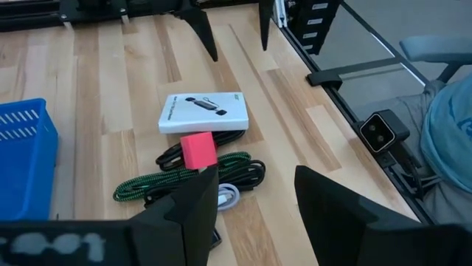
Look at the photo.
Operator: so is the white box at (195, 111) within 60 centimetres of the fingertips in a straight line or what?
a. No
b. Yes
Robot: b. Yes
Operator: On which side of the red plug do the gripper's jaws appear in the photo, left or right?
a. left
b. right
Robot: b. right
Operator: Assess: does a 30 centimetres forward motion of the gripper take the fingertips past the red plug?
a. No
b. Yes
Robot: b. Yes
